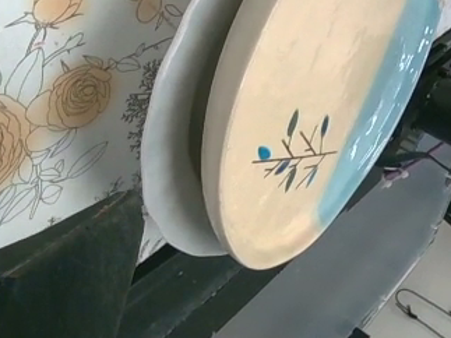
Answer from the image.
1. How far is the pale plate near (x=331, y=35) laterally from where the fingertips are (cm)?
It comes to 1.2 centimetres right.
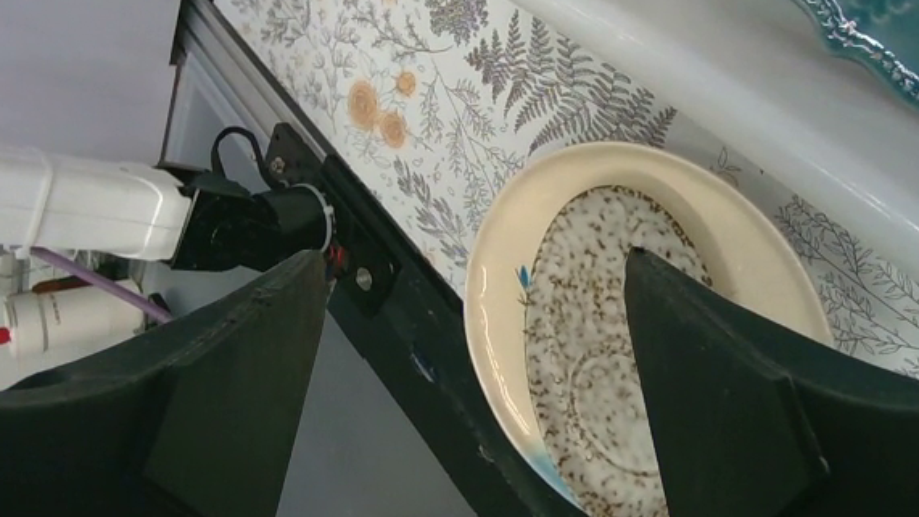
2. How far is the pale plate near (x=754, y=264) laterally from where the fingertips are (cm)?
It comes to 12.0 centimetres right.
